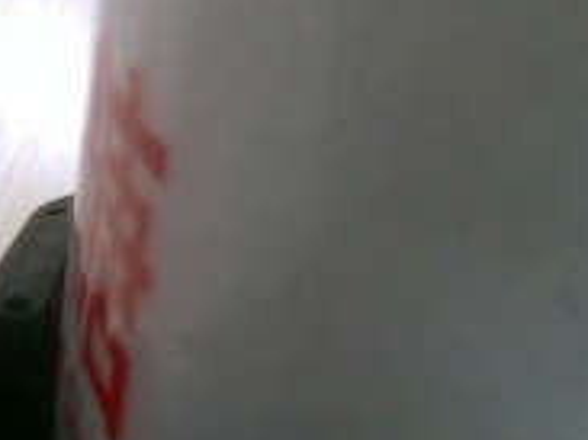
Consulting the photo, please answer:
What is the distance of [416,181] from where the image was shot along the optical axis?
0.172 ft

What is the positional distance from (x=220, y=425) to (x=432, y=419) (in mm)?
18

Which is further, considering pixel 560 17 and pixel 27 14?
pixel 27 14

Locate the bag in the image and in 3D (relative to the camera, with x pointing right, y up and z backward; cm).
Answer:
(490,210), at (1.4, 0.1, -5.2)

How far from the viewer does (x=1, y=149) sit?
254mm

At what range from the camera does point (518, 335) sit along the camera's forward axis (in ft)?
0.18

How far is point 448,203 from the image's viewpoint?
5.2cm

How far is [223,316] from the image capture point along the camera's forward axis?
5.9cm

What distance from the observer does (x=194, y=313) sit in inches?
2.38

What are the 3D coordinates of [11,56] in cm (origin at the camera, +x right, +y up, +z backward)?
(-10.1, 5.9, -23.8)

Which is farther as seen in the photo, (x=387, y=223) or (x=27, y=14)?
(x=27, y=14)

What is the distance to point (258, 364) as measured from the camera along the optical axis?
5.8 centimetres

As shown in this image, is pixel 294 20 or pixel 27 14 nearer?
pixel 294 20

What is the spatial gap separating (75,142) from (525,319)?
292 mm

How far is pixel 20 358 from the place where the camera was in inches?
3.20

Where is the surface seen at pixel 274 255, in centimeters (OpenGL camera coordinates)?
(-0.2, -0.3, -5.6)

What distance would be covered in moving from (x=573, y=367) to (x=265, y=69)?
0.03 metres
